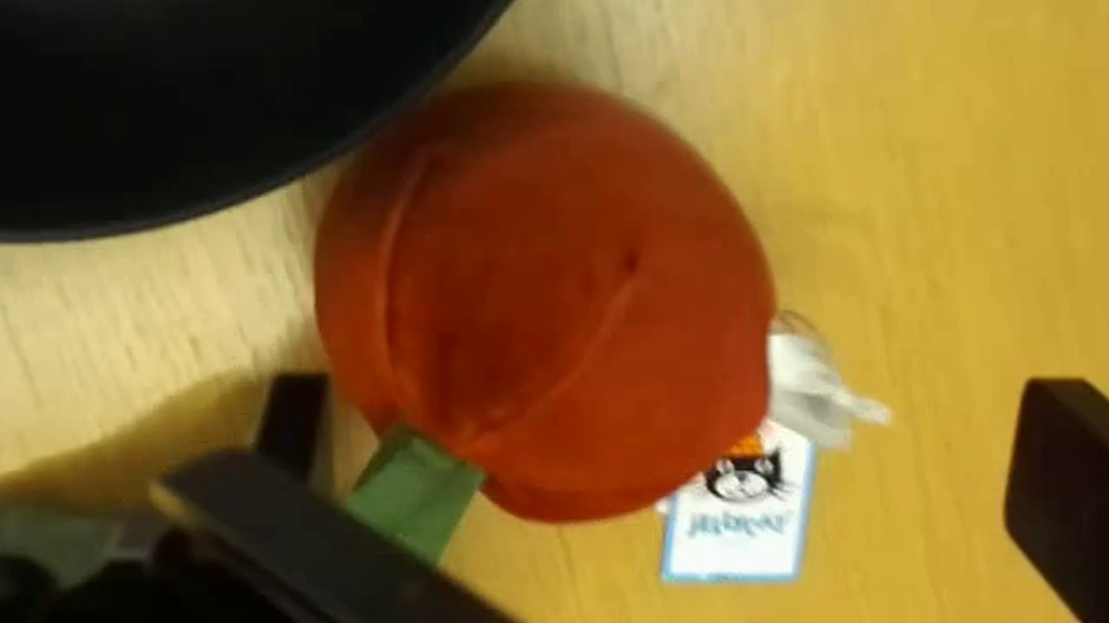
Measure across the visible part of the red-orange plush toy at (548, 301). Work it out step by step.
True size ≈ 6.7 cm
Edges: (419, 431), (696, 154)
Apparent size = √((696 - 419)² + (431 - 154)²) = 392 px
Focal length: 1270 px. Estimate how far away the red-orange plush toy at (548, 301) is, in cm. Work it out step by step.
Distance = focal length · true size / apparent size = 1270 · 6.7 / 392 = 21.7 cm
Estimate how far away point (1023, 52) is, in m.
0.273
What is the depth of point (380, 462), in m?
0.231
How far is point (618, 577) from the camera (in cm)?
29.5
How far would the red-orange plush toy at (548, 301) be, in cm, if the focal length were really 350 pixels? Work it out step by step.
Distance = focal length · true size / apparent size = 350 · 6.7 / 392 = 6.0 cm
